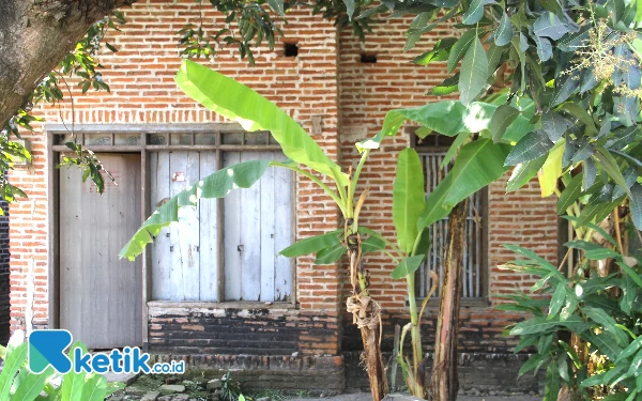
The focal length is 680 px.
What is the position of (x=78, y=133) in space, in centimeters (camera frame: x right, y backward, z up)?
(-279, -777, 78)

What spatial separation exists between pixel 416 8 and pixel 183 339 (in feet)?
18.8

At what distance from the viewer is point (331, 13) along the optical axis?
7137 mm

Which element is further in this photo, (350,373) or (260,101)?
(350,373)

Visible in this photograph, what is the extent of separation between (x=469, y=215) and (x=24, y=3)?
5.85 m

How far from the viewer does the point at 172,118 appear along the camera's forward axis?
7.59 meters

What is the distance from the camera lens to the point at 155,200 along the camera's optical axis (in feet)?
25.6

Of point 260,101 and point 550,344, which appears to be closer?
point 260,101

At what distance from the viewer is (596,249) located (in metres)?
4.89

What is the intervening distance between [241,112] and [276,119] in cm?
26

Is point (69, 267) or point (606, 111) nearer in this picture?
point (606, 111)

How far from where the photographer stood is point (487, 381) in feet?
25.1

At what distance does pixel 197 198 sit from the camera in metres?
4.93

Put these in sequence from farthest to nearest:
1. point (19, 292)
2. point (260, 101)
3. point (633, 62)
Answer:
point (19, 292) → point (260, 101) → point (633, 62)

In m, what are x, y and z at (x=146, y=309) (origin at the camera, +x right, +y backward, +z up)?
(-2.00, -7.74, -1.25)

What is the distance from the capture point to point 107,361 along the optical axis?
7.72 metres

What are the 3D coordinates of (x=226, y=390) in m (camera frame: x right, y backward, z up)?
(-1.02, -7.30, -2.06)

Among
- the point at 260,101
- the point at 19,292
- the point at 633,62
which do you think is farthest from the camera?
the point at 19,292

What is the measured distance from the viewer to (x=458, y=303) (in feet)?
18.9

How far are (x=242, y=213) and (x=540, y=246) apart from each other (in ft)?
11.2

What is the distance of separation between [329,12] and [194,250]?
3080 millimetres

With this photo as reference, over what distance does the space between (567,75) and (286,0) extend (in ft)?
15.6

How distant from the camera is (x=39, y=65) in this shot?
310cm
